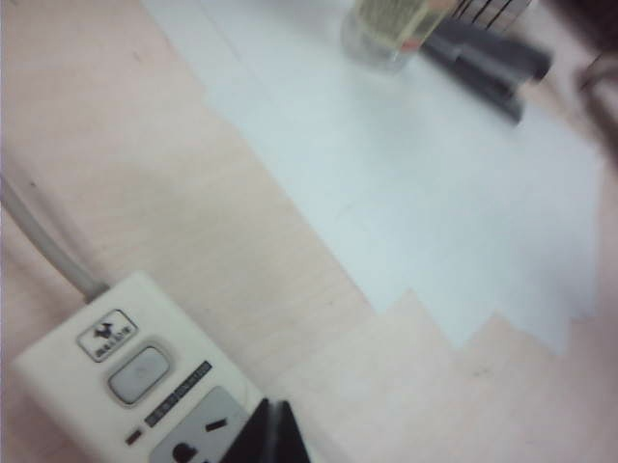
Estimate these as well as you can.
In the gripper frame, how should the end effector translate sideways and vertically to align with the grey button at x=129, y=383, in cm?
6 to the left, 4 down
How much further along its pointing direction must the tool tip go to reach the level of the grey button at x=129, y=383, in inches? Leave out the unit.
2
